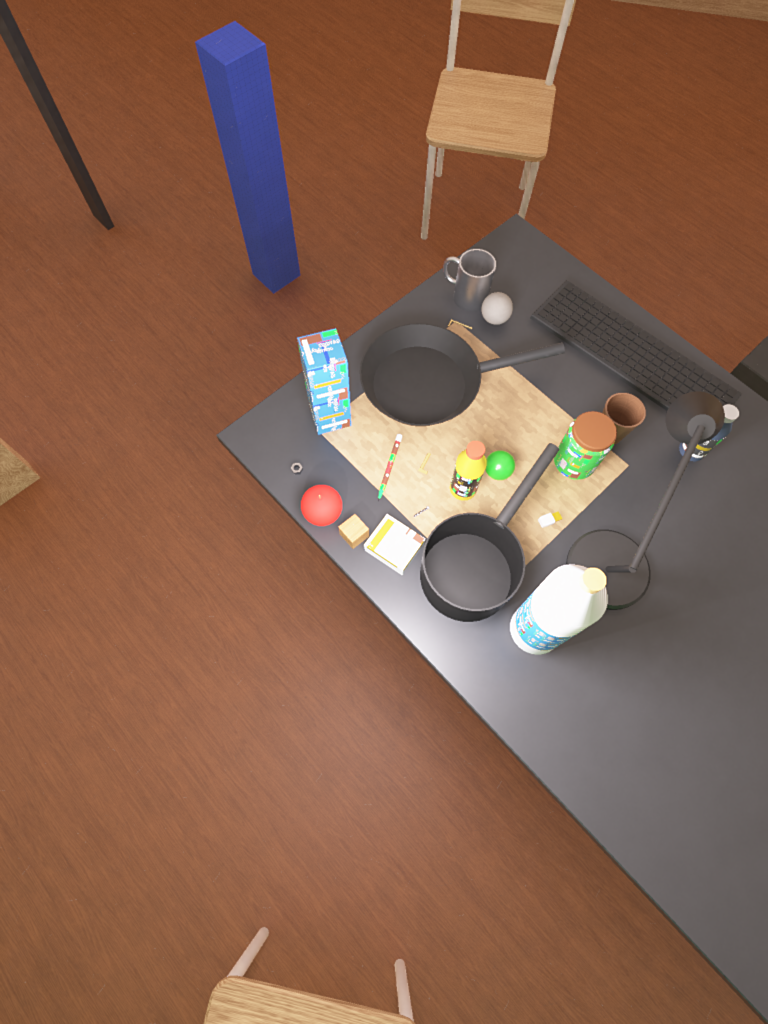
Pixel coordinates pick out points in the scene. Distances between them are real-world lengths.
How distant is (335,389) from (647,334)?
68.7 cm

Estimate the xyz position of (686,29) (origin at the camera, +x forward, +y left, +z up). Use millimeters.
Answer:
(3222, -1572, 2507)

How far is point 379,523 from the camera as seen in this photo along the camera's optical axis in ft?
3.763

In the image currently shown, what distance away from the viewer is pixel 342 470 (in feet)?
3.895

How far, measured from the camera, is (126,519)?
215.2 centimetres

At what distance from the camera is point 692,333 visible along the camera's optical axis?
248.6 cm

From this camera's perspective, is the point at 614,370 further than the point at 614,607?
Yes

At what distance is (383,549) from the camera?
3.594ft

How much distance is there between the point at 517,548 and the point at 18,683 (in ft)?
5.586

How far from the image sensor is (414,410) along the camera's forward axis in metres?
1.235

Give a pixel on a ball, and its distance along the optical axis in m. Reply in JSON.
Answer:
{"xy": [500, 465], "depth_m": 1.136}

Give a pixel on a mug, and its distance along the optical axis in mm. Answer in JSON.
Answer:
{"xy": [468, 285], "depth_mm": 1267}

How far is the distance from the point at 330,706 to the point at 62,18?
12.121ft

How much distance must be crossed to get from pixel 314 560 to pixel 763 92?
3198 millimetres

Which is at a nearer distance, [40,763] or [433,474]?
[433,474]

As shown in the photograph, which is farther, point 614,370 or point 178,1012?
point 178,1012

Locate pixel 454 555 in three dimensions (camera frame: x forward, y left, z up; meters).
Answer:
(1.121, -0.127, -0.079)

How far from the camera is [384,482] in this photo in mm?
1167

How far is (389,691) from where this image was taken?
6.386 ft
